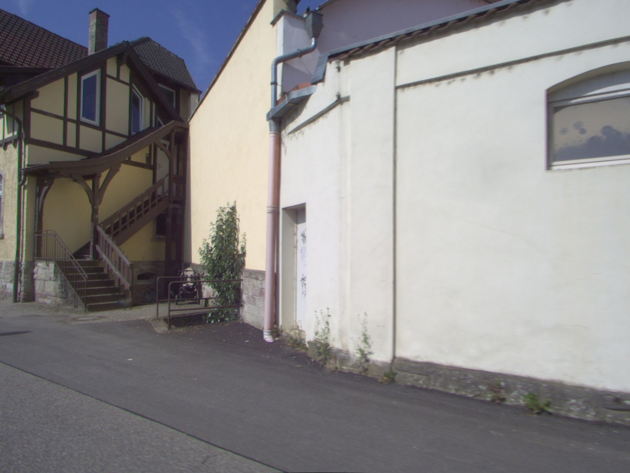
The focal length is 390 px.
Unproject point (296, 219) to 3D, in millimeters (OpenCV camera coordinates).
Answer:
(-324, -277, 6744)

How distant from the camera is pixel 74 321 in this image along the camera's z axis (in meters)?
8.34

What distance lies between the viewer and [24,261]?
11.3 meters

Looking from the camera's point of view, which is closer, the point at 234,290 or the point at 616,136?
the point at 616,136

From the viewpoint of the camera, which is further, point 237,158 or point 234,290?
point 237,158

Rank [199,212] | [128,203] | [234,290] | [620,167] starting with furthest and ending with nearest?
1. [128,203]
2. [199,212]
3. [234,290]
4. [620,167]

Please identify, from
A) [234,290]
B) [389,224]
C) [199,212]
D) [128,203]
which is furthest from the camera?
[128,203]

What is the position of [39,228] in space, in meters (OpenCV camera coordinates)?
(-8.13, -0.24, 11.48)

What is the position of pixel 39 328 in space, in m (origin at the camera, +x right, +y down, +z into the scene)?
(-5.34, 1.72, 7.52)

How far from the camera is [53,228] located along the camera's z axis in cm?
1196

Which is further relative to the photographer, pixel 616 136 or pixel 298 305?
pixel 298 305

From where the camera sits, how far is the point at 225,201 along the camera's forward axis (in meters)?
9.92

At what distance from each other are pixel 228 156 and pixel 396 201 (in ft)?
20.7

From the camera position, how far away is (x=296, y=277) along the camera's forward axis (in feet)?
21.9

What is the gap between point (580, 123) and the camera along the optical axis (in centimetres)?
386

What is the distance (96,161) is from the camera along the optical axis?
1166 centimetres

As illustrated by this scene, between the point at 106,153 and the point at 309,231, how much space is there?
1024 centimetres

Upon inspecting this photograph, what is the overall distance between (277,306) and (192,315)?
3.42 metres

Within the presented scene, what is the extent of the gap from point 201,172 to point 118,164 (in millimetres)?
2588

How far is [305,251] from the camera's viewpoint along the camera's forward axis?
645 centimetres

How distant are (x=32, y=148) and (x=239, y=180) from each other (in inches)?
286

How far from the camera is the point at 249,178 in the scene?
834 centimetres

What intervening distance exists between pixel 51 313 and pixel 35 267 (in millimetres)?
2854
